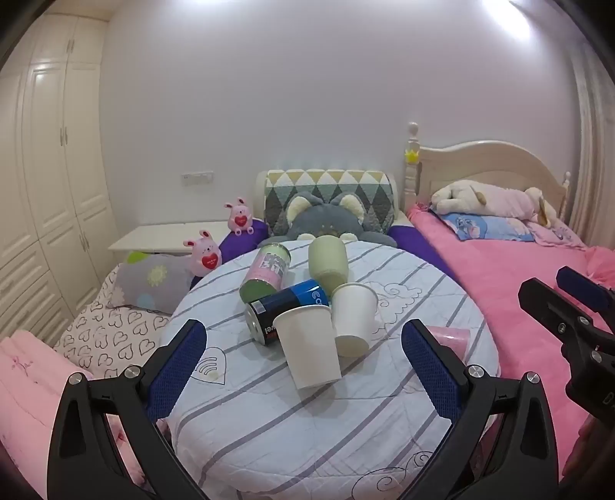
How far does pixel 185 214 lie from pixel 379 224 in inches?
47.96

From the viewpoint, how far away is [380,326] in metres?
0.333

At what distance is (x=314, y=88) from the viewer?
1023mm

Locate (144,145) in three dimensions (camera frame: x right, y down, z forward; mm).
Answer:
(-1069, -728, 1226)

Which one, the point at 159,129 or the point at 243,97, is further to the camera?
the point at 159,129

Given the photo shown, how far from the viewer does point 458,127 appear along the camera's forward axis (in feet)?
3.321

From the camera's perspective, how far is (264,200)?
1163 mm

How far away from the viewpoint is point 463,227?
3.021ft

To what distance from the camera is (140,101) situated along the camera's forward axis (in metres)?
1.069

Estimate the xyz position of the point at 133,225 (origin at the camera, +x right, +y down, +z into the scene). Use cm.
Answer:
(-133.6, -22.2, 152.3)

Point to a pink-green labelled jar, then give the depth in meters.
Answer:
(267, 273), 0.367 meters

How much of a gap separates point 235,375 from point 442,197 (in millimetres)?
1262

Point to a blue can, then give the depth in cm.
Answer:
(286, 308), 30.3 cm

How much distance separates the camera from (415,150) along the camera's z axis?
3.531 ft

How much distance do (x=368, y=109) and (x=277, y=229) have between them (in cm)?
80.4

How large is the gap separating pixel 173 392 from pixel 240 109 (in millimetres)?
1373

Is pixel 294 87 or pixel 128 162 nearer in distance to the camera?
pixel 294 87

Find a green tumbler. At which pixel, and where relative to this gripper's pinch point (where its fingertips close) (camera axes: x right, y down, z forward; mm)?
(329, 264), offset (45, -17, 263)

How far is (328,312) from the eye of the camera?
0.912ft

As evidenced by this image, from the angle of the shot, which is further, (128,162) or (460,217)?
(128,162)
